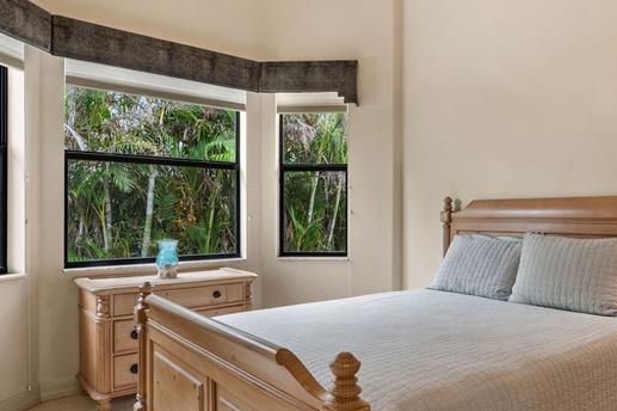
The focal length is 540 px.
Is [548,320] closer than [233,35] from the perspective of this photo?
Yes

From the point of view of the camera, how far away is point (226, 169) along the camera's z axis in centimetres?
446

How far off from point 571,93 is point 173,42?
281 centimetres

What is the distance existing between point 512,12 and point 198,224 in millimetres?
2747

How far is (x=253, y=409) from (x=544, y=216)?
212cm

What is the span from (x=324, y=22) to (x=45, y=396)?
10.8 feet

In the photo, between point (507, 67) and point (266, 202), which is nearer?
point (507, 67)

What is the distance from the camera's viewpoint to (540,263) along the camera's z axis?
8.59 feet

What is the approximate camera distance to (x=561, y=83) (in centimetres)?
300

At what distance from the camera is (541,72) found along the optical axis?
3.12m

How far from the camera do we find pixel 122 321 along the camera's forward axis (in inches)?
134

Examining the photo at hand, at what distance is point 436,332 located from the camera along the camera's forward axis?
2.07 metres

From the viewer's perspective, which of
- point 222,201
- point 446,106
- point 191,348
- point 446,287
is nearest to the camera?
point 191,348

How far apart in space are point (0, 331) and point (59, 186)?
930 mm

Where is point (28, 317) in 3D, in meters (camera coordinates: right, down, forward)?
(-1.67, 0.68, 3.53)

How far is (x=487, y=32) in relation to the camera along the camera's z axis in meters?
3.45

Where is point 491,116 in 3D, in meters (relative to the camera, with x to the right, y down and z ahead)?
(1.22, -0.59, 3.42)

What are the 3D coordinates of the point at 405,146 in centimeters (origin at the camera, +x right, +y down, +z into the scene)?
(77, -46, 408)

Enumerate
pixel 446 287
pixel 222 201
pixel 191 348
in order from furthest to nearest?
pixel 222 201 → pixel 446 287 → pixel 191 348

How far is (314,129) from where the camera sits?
4463 mm

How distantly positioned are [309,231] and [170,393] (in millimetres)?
2303

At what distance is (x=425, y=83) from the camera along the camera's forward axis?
3913 mm

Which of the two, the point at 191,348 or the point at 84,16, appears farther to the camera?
the point at 84,16
